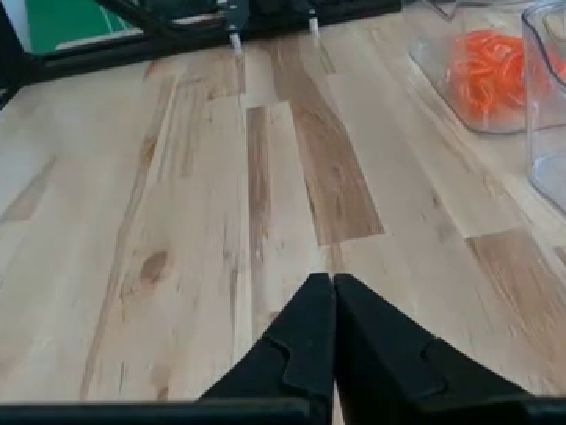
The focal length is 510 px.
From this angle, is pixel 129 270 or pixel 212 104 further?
pixel 212 104

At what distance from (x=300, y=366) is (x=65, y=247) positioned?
361 millimetres

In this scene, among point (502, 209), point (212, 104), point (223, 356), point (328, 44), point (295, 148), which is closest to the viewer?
point (223, 356)

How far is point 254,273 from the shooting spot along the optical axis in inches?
12.72

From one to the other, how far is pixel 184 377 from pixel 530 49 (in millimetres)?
271

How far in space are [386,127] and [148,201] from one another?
0.21 metres

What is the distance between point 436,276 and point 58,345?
0.23 metres

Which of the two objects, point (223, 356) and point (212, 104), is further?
point (212, 104)

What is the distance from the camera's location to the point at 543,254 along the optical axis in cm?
29.1

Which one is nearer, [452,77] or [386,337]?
[386,337]

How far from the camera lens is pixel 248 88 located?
577mm

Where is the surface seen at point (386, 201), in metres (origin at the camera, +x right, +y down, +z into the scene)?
(0.073, -0.008, 0.359)

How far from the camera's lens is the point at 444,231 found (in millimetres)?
322

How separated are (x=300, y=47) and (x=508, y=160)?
0.37m

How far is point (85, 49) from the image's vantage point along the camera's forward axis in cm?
75.7

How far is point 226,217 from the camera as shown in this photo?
14.90 inches

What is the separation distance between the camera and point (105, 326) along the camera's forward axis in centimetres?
30.8

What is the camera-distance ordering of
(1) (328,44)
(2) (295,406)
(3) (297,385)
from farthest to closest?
(1) (328,44) → (3) (297,385) → (2) (295,406)

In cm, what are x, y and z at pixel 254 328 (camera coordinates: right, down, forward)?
(-1.6, 6.5, 28.7)

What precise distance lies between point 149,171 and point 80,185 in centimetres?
6.5

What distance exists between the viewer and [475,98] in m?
0.43

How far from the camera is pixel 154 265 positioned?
34.7cm

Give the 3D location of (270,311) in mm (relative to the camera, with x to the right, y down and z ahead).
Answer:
(-7, 57, 294)
